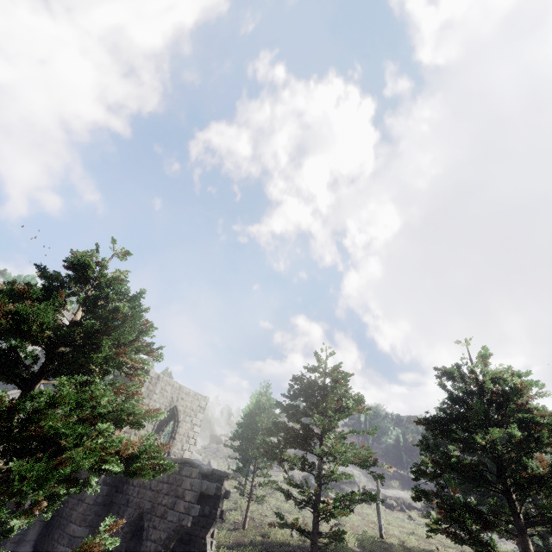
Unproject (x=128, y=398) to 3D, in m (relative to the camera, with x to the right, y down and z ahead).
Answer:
(-3.72, 3.07, 6.93)

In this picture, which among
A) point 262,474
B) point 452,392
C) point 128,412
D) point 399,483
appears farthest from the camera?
point 399,483

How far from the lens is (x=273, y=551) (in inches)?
677

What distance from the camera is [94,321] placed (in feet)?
19.9

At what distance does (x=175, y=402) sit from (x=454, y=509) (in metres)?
16.8

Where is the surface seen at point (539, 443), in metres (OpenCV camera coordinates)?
(6.35, 4.04, 6.65)

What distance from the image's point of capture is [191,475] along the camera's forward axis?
13328 millimetres

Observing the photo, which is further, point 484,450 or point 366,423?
point 366,423

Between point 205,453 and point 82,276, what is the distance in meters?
78.4

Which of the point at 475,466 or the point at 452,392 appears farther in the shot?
the point at 452,392

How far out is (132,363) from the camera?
594 centimetres

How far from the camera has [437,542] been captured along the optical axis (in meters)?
26.1

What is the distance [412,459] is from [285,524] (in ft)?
194

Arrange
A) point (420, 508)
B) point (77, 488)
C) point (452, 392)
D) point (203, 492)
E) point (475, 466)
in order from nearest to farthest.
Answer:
point (77, 488), point (475, 466), point (452, 392), point (203, 492), point (420, 508)

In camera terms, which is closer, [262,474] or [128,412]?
[128,412]

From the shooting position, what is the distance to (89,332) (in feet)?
19.5

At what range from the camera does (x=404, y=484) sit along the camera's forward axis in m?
58.8

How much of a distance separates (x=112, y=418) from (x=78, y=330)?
216 cm

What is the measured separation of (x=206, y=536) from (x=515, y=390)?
52.7 ft

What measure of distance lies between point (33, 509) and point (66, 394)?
4.24m

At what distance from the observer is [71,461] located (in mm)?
3943

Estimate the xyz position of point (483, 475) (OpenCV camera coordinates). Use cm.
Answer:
(535, 515, 712)

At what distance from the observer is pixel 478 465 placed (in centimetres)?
766
